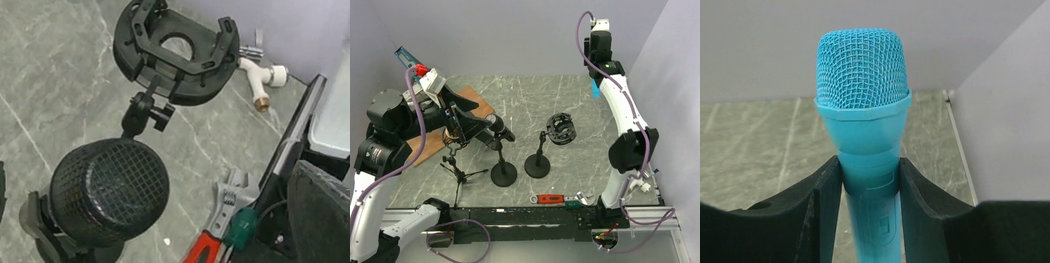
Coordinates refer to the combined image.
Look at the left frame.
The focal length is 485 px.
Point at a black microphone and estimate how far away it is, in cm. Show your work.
Pixel: (109, 193)
Edge pixels: (91, 143), (123, 241)
Apparent size = √((123 - 91)² + (241 - 143)²) = 103 px
True size ≈ 3.9 cm
Depth = focal length × true size / apparent size = 485 × 3.9 / 103 = 18.4 cm
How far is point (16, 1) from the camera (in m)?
0.790
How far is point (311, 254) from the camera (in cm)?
12.3
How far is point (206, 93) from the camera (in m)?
0.394
